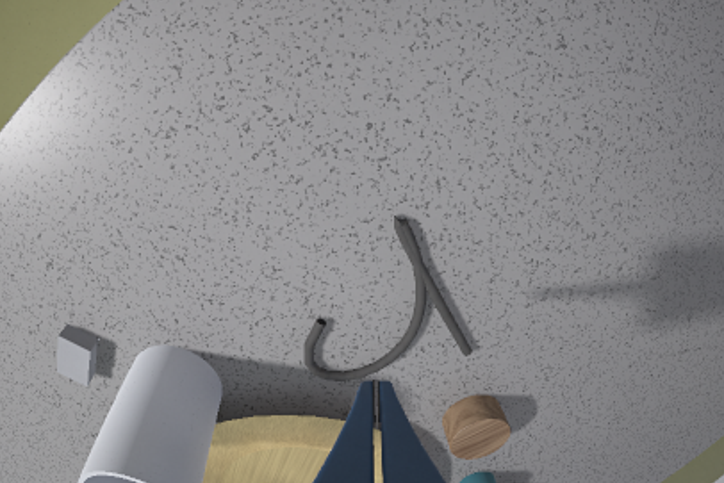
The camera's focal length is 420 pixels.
Q1. Which is closer to the gripper's jaws: the block located at (77, 355), or the mug located at (156, 444)?
A1. the mug

Q2. Which is closer to the gripper's jaws: the plate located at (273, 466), or the cylinder located at (475, 426)?
A2. the cylinder

Q3. Which is closer to the gripper's jaws: the spot at pixel (280, 423), or the spot at pixel (98, 309)?
A3. the spot at pixel (280, 423)

Q4. My camera shows the spot at pixel (585, 116); should I move up or down in this frame to point straight at it?
A4. up

